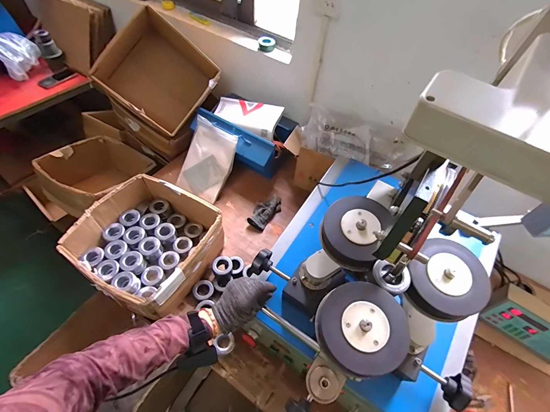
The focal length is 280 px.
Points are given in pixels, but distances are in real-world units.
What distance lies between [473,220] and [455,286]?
366mm

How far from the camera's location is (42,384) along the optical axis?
1.030 ft

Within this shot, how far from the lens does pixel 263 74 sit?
114.0cm

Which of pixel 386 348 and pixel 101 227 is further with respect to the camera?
pixel 101 227

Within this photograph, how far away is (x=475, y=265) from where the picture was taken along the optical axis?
1.540ft

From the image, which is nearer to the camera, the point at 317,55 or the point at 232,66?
the point at 317,55

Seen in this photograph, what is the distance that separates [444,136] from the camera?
7.26 inches

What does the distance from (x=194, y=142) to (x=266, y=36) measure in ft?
1.55

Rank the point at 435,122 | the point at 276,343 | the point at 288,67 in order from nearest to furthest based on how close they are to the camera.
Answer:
the point at 435,122 → the point at 276,343 → the point at 288,67

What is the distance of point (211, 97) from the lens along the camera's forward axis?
1274mm

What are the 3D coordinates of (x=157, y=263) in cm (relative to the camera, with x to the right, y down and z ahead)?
(-35.8, 17.5, 84.7)

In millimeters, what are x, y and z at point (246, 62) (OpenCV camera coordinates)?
(-117, -587, 1130)

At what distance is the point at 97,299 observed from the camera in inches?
30.43

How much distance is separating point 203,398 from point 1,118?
1.45 m

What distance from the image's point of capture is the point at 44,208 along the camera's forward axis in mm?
1377

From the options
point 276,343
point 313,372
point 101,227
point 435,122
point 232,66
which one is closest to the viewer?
point 435,122

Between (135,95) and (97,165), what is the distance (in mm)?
357

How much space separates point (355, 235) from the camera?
50.1 cm

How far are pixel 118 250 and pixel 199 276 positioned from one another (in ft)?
0.86

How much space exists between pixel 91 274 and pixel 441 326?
0.85m

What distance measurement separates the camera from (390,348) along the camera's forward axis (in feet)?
1.34

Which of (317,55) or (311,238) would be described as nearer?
(311,238)

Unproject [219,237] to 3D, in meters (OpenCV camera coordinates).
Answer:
(-0.170, 0.096, 0.844)
